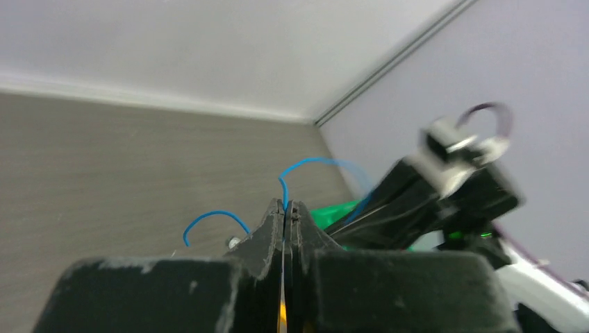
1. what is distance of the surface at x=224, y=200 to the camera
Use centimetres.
About 65.9 centimetres from the camera.
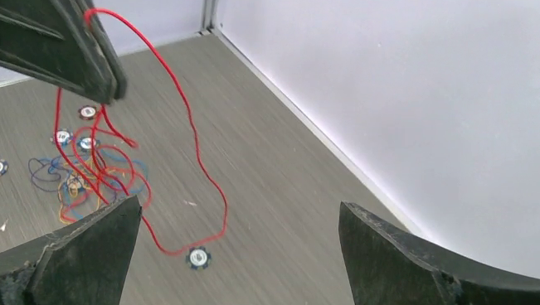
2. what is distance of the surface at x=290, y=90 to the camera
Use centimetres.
About 87.5 centimetres from the camera.
